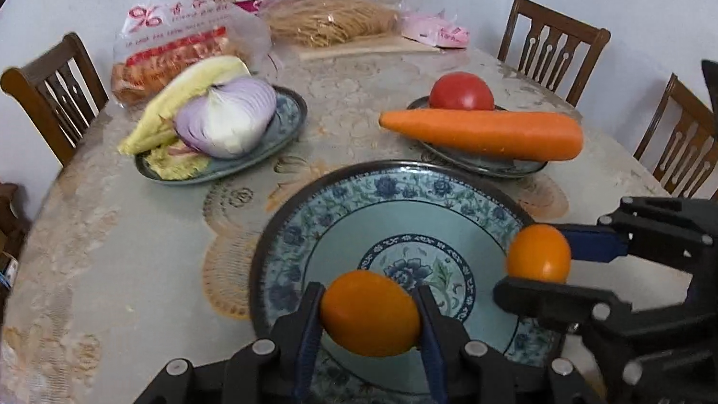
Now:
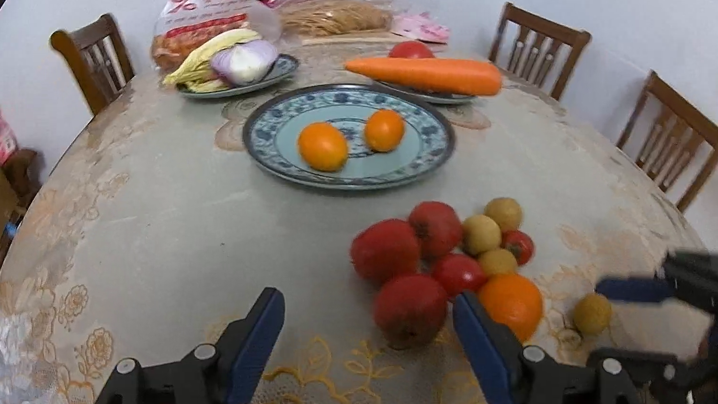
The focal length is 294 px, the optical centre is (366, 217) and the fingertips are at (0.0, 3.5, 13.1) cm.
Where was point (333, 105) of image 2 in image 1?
[376, 203]
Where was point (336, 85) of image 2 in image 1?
[375, 164]
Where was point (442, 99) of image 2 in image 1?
[511, 171]
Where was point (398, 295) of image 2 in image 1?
out of view
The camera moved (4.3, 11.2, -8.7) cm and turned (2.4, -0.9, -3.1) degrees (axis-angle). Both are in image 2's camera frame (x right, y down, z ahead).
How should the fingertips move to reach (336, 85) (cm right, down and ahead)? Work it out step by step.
Match in image 1: (375, 164)
Lens distortion: too large to triangulate
Depth ≈ 29.2 cm
Right of the camera ≈ -3.2 cm
Down from the camera ≈ -14.1 cm
From the fingertips = (right, down, depth) − fingertips = (-3.2, -14.1, 29.2) − (0.0, 3.5, 13.1) = (-3.2, -17.6, 16.1) cm
Between the fingers? no
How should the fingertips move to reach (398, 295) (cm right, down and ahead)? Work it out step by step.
Match in image 1: out of view, so can't triangulate
Depth ≈ 11.4 cm
Right of the camera = (x − centre x) × depth / focal length = (398 − 366) × 11.4 / 294 = 1.2 cm
Down from the camera = (y − centre y) × depth / focal length = (295 − 217) × 11.4 / 294 = 3.0 cm
From the fingertips = (right, down, depth) − fingertips = (1.2, 3.0, 11.4) − (0.0, 3.5, 13.1) = (1.2, -0.5, -1.7) cm
Between the fingers? yes
